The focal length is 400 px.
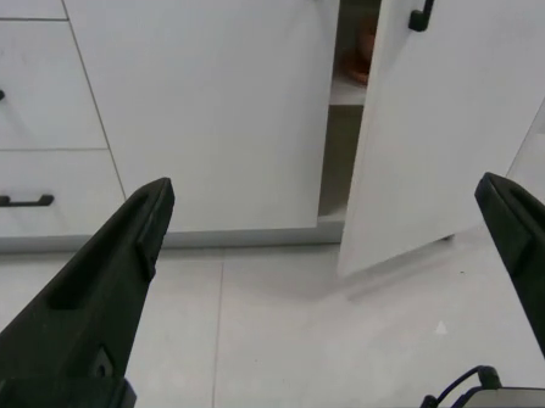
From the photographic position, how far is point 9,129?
708mm

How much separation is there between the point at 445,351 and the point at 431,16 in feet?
1.976

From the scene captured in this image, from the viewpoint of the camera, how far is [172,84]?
25.77 inches

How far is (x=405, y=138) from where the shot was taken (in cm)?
61.3

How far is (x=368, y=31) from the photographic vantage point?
0.757 meters

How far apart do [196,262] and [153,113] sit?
0.367 metres

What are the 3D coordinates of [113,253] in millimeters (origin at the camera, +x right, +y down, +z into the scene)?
(-37, 12, 98)

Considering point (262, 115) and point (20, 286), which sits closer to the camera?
point (262, 115)

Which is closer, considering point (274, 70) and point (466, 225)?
point (274, 70)

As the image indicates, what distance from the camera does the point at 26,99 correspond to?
26.55 inches

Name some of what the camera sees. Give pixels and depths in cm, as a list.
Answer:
- open cabinet [346, 99]: 70.9 cm

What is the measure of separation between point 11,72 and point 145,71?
0.663ft

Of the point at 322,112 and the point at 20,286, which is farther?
the point at 20,286

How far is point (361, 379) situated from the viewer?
0.723m

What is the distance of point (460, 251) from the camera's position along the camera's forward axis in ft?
3.030

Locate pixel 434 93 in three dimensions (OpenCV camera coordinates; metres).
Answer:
(0.238, -0.162, 0.578)

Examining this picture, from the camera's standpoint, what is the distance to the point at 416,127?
0.607 meters

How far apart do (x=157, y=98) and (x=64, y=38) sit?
5.83 inches
